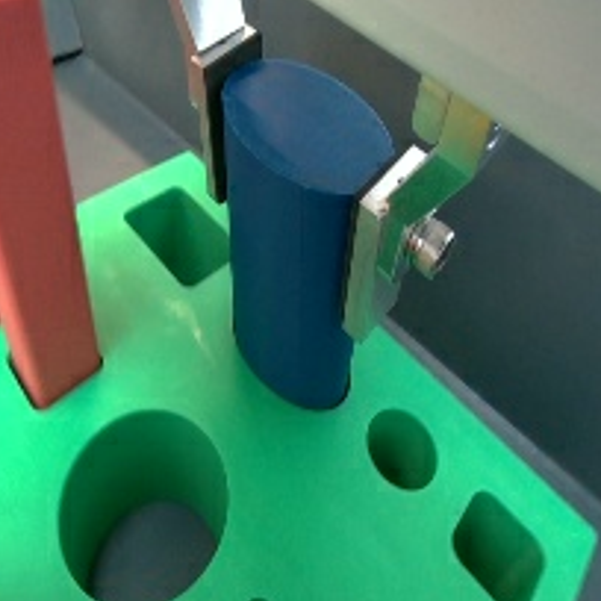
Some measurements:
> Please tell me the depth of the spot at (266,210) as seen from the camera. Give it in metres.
0.136 metres
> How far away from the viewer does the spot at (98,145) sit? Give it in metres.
0.334 metres
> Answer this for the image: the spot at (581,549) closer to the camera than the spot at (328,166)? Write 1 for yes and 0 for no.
0
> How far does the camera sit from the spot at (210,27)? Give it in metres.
0.145 metres
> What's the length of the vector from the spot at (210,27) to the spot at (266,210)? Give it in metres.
0.049 metres
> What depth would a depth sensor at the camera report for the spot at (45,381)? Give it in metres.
0.150 metres
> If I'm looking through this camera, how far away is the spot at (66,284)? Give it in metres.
0.140 metres
